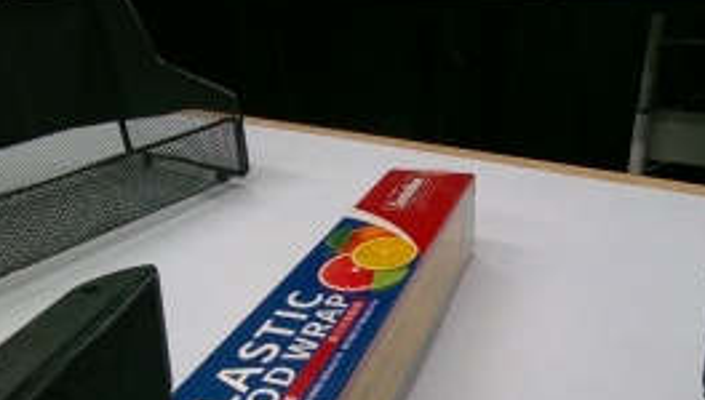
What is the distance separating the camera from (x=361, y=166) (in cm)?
53.1

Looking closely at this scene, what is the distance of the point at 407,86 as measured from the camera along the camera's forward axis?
185.1 cm

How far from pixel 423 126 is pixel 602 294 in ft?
5.238

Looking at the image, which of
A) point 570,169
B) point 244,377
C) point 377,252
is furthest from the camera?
point 570,169

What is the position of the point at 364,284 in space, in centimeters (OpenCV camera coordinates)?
(0.5, 3.4, 23.3)

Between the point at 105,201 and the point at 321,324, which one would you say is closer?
the point at 321,324

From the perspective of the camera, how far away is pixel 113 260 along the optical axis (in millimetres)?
391

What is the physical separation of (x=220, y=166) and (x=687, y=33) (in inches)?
64.17

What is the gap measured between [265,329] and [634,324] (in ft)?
0.626

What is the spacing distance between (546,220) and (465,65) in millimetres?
1609

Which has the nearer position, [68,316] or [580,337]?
[68,316]

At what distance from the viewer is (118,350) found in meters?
0.077

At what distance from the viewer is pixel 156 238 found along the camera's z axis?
415mm

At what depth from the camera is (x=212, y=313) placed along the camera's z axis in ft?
1.048

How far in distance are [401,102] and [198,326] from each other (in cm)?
163.0

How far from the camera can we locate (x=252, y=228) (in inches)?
16.67

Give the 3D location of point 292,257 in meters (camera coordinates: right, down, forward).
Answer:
(-0.038, 0.037, 0.376)

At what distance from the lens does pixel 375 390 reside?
0.205 m

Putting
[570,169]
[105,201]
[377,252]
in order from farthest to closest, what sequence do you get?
[570,169] → [105,201] → [377,252]

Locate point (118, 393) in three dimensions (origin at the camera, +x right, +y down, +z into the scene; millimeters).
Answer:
(-31, 26, 77)

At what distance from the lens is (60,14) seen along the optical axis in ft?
1.701

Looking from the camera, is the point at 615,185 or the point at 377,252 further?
the point at 615,185

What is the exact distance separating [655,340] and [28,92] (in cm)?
50.6
